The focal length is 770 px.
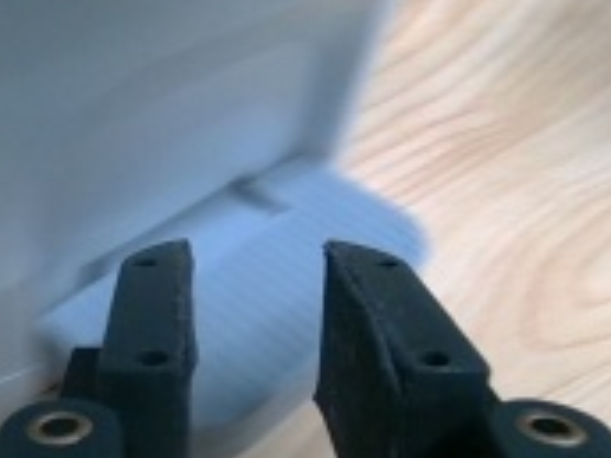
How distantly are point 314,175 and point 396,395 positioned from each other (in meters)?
0.088

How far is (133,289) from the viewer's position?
9.0cm

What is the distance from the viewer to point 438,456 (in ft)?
0.256

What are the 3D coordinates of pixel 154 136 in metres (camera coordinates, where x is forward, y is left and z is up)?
(0.121, 0.024, 0.015)

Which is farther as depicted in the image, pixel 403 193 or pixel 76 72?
pixel 403 193

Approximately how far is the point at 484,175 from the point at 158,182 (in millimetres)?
121

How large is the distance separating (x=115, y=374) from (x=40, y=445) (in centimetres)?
1.1

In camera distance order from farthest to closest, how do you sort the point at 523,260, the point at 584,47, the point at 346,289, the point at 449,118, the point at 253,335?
the point at 584,47
the point at 449,118
the point at 523,260
the point at 253,335
the point at 346,289

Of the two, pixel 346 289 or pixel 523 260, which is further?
pixel 523 260

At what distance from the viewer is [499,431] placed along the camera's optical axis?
2.86 inches

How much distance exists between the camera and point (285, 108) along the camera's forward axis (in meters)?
0.146

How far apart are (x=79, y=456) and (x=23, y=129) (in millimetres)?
51

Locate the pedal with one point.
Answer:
[349,221]

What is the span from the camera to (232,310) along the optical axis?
12.1 cm

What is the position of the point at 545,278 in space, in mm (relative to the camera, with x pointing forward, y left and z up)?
(198, -57, -12)

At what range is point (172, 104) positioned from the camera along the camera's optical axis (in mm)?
120

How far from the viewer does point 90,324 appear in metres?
0.113

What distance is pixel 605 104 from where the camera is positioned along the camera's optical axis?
26.6cm
